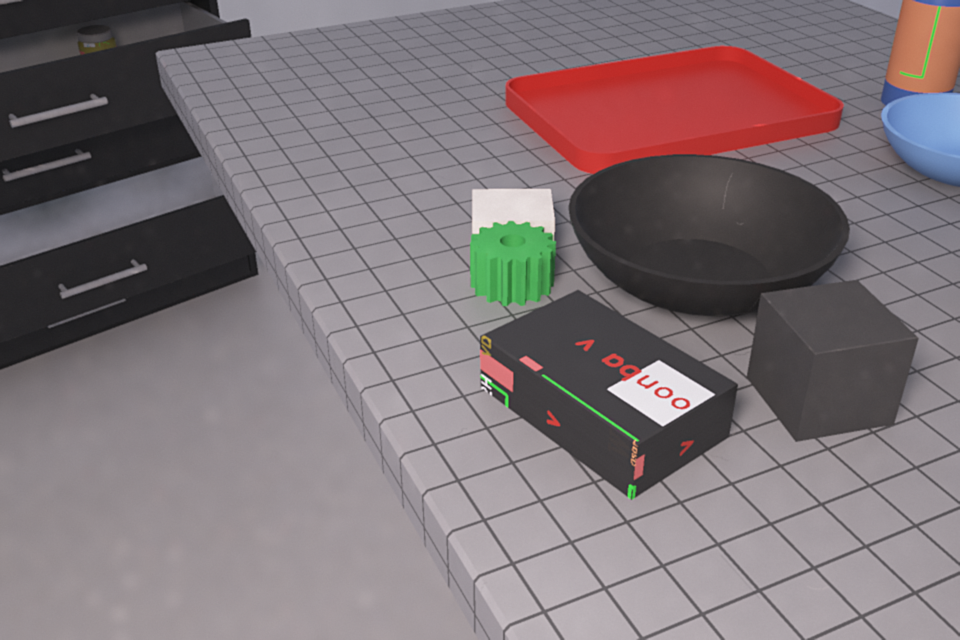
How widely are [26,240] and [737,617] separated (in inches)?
73.49

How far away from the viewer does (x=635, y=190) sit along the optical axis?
0.518 m

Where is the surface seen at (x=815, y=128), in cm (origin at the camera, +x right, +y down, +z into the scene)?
(20.8, -11.9, 63.0)

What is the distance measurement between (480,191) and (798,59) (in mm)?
346

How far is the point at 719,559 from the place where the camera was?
342 mm

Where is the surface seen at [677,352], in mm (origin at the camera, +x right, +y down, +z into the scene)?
(77, 13, 394)

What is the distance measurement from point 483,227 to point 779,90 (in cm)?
30.3

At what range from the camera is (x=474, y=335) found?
453mm

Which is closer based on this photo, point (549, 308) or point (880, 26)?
point (549, 308)

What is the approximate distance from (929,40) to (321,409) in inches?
52.82

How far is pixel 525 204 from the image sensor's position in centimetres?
50.9

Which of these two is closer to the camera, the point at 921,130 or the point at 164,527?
the point at 921,130

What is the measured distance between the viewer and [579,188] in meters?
0.491

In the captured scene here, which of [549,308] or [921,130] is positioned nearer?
[549,308]

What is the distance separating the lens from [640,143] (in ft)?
2.021

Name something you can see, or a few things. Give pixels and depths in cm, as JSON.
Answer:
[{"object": "block", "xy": [830, 359], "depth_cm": 37.1}, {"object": "bowl", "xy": [706, 231], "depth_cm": 51.7}]

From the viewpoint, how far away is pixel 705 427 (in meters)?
0.377

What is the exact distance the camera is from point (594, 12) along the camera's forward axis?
0.841 meters
